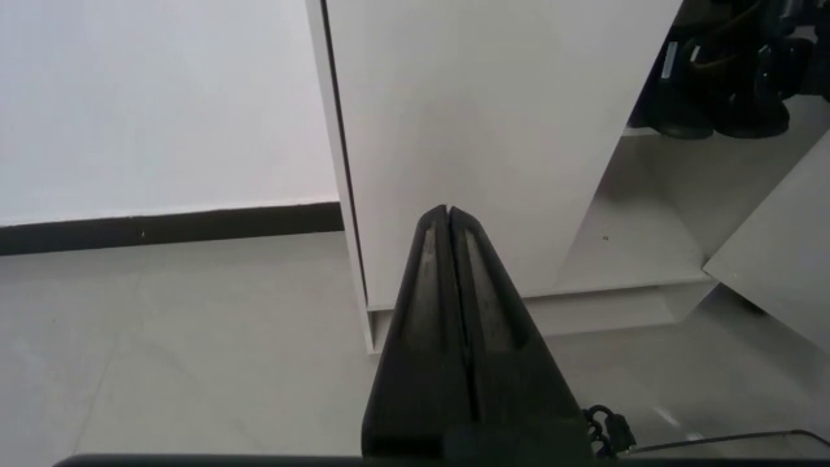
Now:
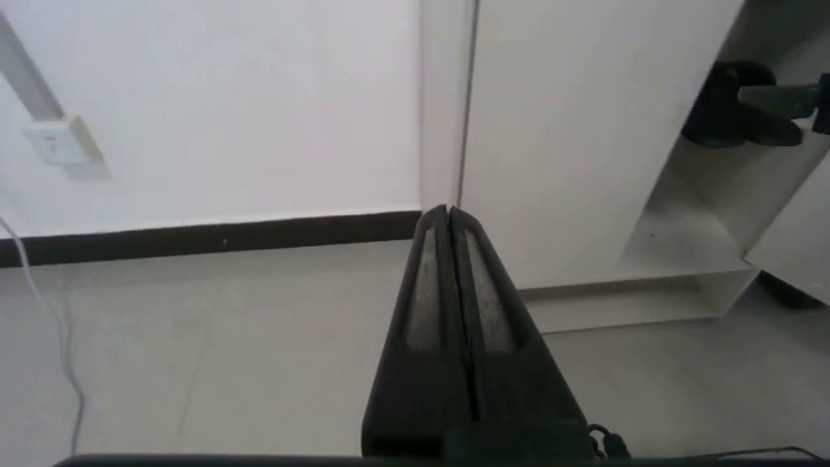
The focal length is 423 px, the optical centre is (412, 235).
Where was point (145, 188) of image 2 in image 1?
[38, 178]
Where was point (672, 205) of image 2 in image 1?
[633, 201]
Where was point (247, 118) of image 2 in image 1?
[136, 101]
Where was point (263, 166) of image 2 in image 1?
[168, 154]
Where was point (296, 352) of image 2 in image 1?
[209, 359]
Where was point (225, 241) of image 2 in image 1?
[140, 234]
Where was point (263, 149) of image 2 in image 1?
[164, 136]
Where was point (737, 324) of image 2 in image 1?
[698, 333]
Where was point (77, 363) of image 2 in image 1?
out of view
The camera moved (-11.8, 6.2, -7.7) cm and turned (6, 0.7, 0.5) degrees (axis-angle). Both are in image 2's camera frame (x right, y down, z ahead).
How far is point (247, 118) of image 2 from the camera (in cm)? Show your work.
Same point in image 1: (136, 101)
Lens distortion: small
Corrected for the turn = (136, 101) rotated by (-6, -0.7, -0.5) degrees = (135, 150)
Parallax in x = 135 − 247 = -112 px
Pixels from centre = 135 − 412 = -277 px
Depth = (focal length × move right − pixels from centre × move ahead) ÷ parallax = (423 × (-11.8) − (-277) × (-7.7)) ÷ (-112) = (-4991.4 − 2132.9) ÷ (-112) = -7124.3 ÷ (-112) = 63.6 cm
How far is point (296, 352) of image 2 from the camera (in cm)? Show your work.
Same point in image 1: (209, 359)
Lens distortion: small
Corrected for the turn = (209, 359) rotated by (-6, -0.7, -0.5) degrees = (196, 412)
Parallax in x = 196 − 296 = -100 px
Pixels from centre = 196 − 412 = -216 px
Depth = (focal length × move right − pixels from centre × move ahead) ÷ parallax = (423 × (-11.8) − (-216) × (-7.7)) ÷ (-100) = (-4991.4 − 1663.2) ÷ (-100) = -6654.6 ÷ (-100) = 66.5 cm
